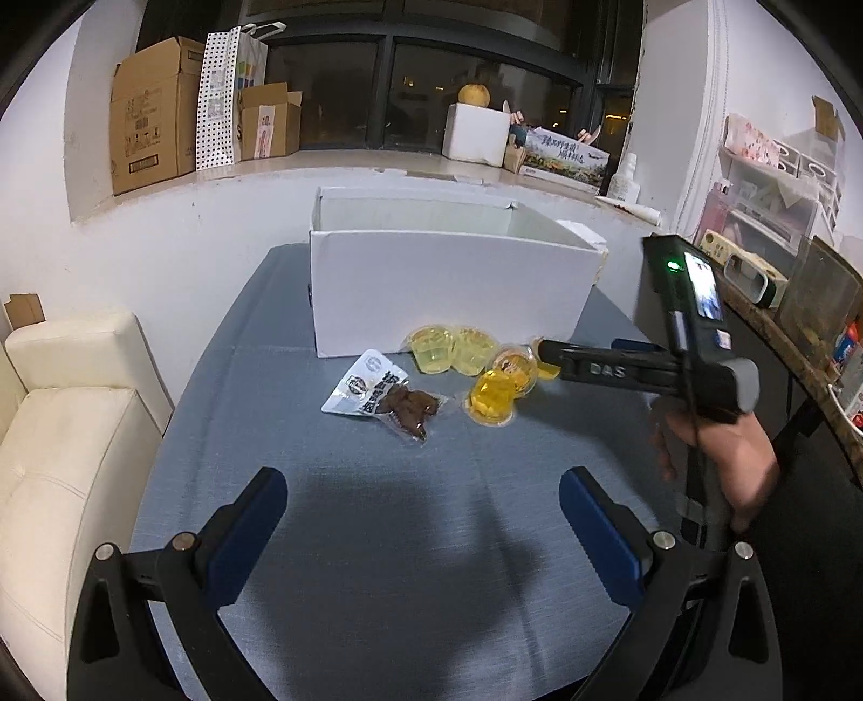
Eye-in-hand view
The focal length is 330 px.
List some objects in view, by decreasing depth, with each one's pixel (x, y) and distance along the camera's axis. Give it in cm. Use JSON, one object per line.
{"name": "white box", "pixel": [473, 133], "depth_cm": 75.3}
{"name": "white plastic bottle", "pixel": [623, 187], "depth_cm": 71.9}
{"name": "yellow jelly cup", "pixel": [431, 346], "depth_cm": 29.3}
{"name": "white box", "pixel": [387, 265], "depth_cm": 25.1}
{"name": "brown snack package", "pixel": [410, 409], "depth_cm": 24.7}

